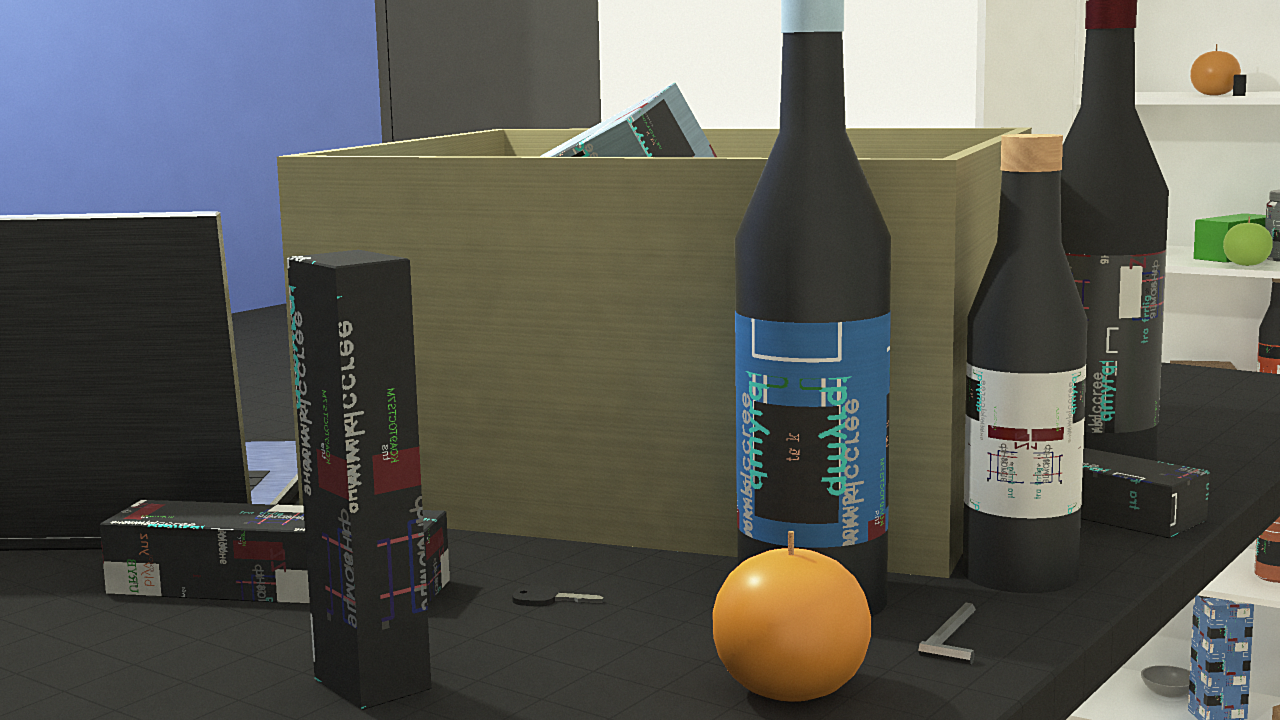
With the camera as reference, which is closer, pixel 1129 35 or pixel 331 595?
pixel 331 595

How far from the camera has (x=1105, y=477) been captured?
0.905m

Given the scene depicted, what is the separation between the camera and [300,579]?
0.804m

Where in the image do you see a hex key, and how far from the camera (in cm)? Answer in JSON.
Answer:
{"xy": [944, 634], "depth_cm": 73.4}

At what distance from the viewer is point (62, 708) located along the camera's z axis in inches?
26.91

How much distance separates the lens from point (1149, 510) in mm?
888

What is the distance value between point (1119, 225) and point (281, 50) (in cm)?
110.1

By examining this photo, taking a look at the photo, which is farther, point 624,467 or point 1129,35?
point 1129,35

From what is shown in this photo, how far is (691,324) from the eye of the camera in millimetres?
850

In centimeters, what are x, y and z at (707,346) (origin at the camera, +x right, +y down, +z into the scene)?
(3.7, -0.7, 84.9)

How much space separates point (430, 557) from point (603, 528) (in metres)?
0.124

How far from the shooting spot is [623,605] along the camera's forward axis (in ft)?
2.609

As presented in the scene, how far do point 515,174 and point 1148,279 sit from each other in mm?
389

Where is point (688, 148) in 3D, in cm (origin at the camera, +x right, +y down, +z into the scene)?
(3.0, -13.0, 96.2)

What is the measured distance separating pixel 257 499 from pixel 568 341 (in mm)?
230

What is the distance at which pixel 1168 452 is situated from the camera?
1.066 metres

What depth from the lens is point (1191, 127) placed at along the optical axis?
258.3cm

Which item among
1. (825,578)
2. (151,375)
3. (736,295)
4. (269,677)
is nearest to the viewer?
(825,578)
